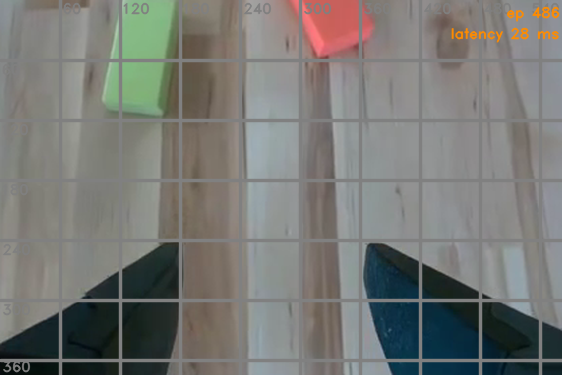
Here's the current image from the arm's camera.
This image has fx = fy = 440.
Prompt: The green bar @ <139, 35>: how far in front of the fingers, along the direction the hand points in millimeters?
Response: 139

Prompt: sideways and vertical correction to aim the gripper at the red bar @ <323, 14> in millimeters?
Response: right: 31 / up: 64

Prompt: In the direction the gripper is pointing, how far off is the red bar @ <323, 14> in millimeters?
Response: 141

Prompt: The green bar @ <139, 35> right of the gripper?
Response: no

